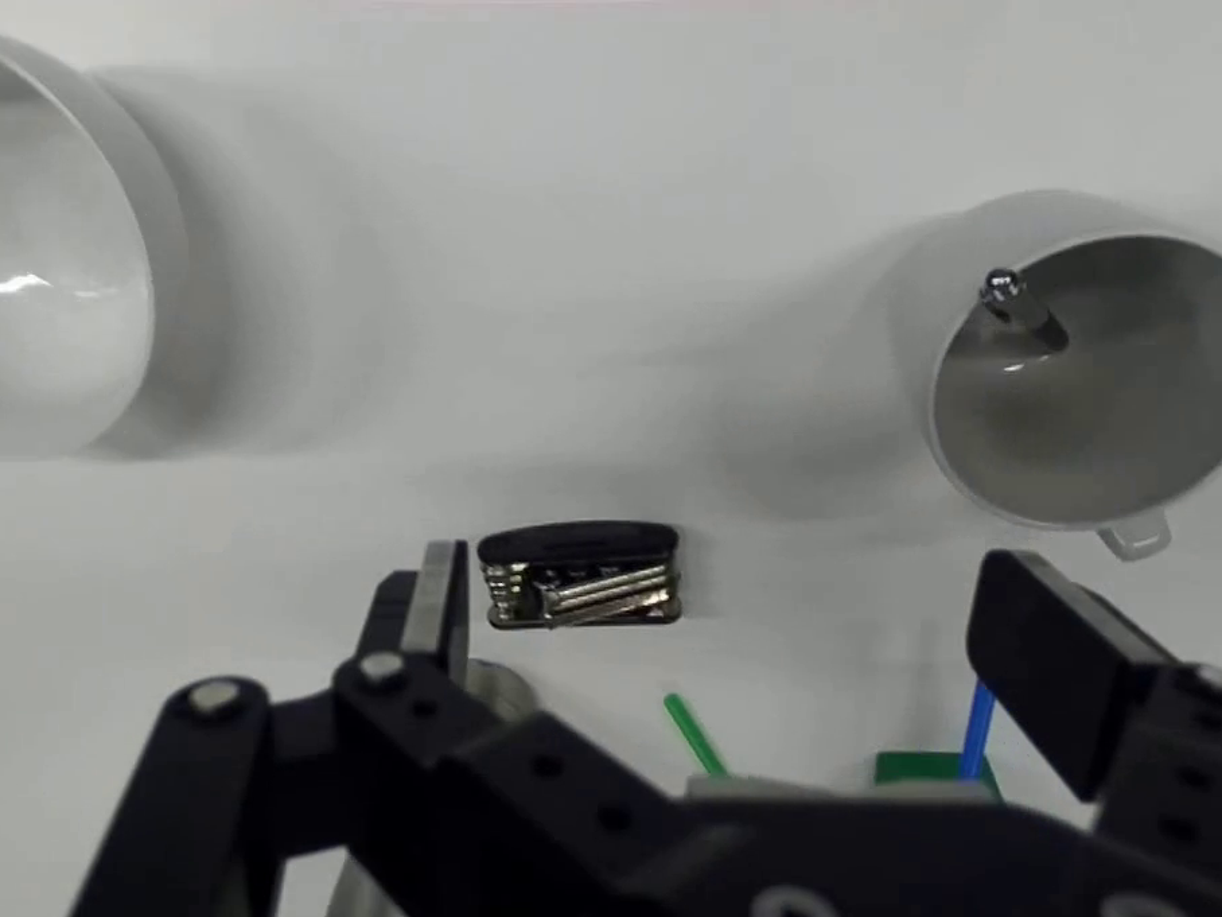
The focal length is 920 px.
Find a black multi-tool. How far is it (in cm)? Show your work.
Pixel: (580, 576)
Opposite edges: (577, 521), (581, 626)
Apparent size = √((581 - 577)² + (626 - 521)²) = 105 px
True size ≈ 4.6 cm
Distance from the camera = focal length × true size / apparent size = 920 × 4.6 / 105 = 40.3 cm
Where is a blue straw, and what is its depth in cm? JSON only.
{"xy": [977, 733], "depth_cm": 37.2}
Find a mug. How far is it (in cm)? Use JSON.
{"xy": [1125, 405], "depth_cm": 30.7}
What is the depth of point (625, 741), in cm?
47.9
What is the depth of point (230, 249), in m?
0.382
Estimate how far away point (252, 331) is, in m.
0.398
